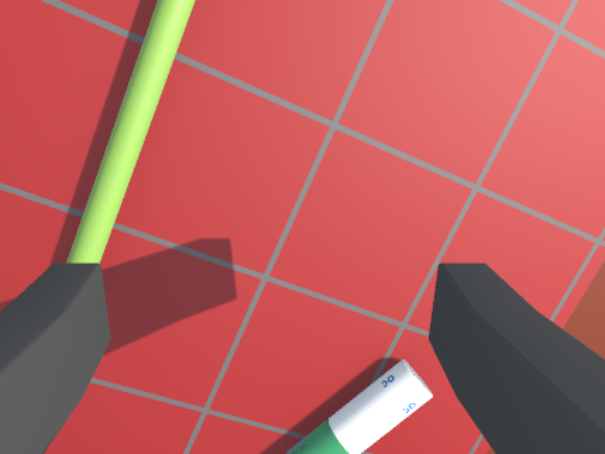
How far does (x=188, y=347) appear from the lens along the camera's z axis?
0.160m

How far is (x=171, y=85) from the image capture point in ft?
0.446

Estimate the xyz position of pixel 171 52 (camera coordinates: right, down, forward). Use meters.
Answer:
(-0.032, -0.043, 0.127)

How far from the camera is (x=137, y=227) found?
0.145m

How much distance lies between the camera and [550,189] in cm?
16.8

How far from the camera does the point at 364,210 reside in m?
0.158

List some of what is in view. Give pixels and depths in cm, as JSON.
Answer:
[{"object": "battery", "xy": [357, 425], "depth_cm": 16.6}, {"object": "pen", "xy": [153, 68], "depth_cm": 12.6}]

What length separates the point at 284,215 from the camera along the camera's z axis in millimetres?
153

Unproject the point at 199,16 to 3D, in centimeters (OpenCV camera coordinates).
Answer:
(-2.7, -5.4, 13.2)

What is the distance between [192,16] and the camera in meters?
0.132

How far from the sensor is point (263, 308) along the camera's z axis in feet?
0.528
